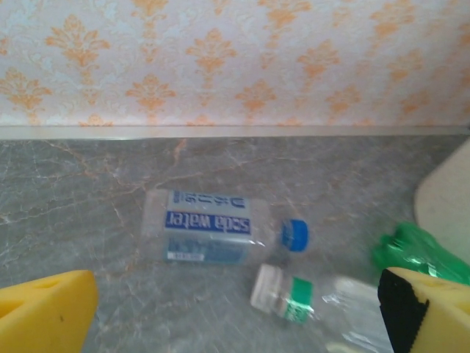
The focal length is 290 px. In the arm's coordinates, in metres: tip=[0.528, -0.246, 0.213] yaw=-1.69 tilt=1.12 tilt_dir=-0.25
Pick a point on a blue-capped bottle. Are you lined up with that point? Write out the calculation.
Blue-capped bottle: at (209, 228)
Spot straight below the gripper: below the picture
Error right in the picture ≈ 0.010 m
Error up in the picture ≈ 0.089 m
Picture right, in the arm's axes = (cos(yaw), sin(yaw)) = (cos(-1.69), sin(-1.69)) = (-0.119, -0.993)
Picture up, in the arm's axes = (-sin(yaw), cos(yaw)) = (0.993, -0.119)
Move = error right * picture right + error up * picture up = 0.010 * (-0.119, -0.993) + 0.089 * (0.993, -0.119) = (0.087, -0.021) m
Goal = tip + move = (0.528, -0.246) + (0.087, -0.021) = (0.615, -0.267) m
Distance to move = sqrt(0.087^2 + (-0.021)^2) = 0.089 m
Lined up (within 0.02 m)? 0.089 >= 0.02, so no
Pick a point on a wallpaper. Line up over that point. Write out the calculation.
Wallpaper: at (85, 62)
Spot straight below the gripper: below the picture
Error right in the picture ≈ -0.141 m
Error up in the picture ≈ 0.263 m
Picture right, in the arm's axes = (cos(yaw), sin(yaw)) = (cos(-1.69), sin(-1.69)) = (-0.119, -0.993)
Picture up, in the arm's axes = (-sin(yaw), cos(yaw)) = (0.993, -0.119)
Move = error right * picture right + error up * picture up = -0.141 * (-0.119, -0.993) + 0.263 * (0.993, -0.119) = (0.278, 0.109) m
Goal = tip + move = (0.528, -0.246) + (0.278, 0.109) = (0.806, -0.137) m
Distance to move = sqrt(0.278^2 + 0.109^2) = 0.299 m
Lined up before the move (within 0.02 m)? 0.299 >= 0.02, so no
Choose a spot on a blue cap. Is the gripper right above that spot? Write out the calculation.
Blue cap: at (294, 228)
Spot straight below the gripper: below the picture
Error right in the picture ≈ 0.096 m
Error up in the picture ≈ 0.105 m
Picture right, in the arm's axes = (cos(yaw), sin(yaw)) = (cos(-1.69), sin(-1.69)) = (-0.119, -0.993)
Picture up, in the arm's axes = (-sin(yaw), cos(yaw)) = (0.993, -0.119)
Move = error right * picture right + error up * picture up = 0.096 * (-0.119, -0.993) + 0.105 * (0.993, -0.119) = (0.093, -0.108) m
Goal = tip + move = (0.528, -0.246) + (0.093, -0.108) = (0.621, -0.354) m
Distance to move = sqrt(0.093^2 + (-0.108)^2) = 0.143 m
Lined up (within 0.02 m)? 0.143 >= 0.02, so no
